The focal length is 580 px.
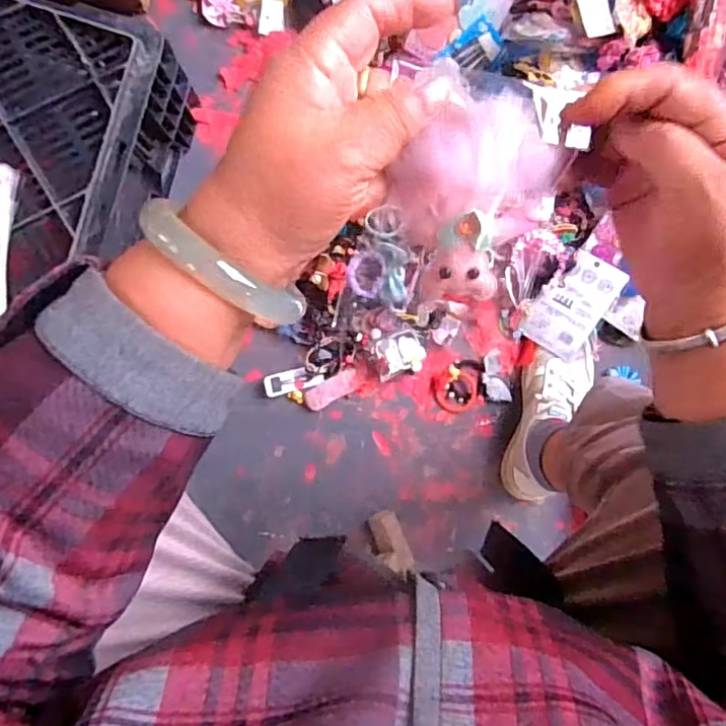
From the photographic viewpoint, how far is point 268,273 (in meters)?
0.229

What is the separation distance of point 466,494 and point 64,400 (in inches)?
25.60

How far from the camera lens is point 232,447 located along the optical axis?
2.558ft

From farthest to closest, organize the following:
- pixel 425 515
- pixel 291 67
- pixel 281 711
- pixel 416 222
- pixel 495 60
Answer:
1. pixel 425 515
2. pixel 495 60
3. pixel 416 222
4. pixel 281 711
5. pixel 291 67

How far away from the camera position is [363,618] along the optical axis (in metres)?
0.258

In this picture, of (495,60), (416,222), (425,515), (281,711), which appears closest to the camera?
(281,711)

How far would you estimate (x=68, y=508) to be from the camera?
0.234 meters

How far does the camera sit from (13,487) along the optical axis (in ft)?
0.750

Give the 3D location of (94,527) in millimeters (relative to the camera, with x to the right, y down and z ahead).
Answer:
(-101, 62, 244)

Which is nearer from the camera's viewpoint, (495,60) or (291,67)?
(291,67)

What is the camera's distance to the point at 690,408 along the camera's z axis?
0.889 ft

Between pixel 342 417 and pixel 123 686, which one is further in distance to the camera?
pixel 342 417

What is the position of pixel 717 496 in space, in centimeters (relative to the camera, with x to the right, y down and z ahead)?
(16.7, 6.2, 26.1)

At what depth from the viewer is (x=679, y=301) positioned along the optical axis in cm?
24.6

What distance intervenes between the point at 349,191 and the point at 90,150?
1.513 ft

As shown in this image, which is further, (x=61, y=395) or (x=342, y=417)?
(x=342, y=417)

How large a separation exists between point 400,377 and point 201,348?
0.558 metres

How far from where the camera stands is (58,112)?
22.61 inches

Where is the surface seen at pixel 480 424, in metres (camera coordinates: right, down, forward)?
(0.164, 0.081, 0.787)

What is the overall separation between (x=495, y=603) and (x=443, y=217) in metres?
0.176

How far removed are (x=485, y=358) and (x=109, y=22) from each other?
0.568 meters

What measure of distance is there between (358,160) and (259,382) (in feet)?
1.930

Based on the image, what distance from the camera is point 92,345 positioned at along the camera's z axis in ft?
0.725
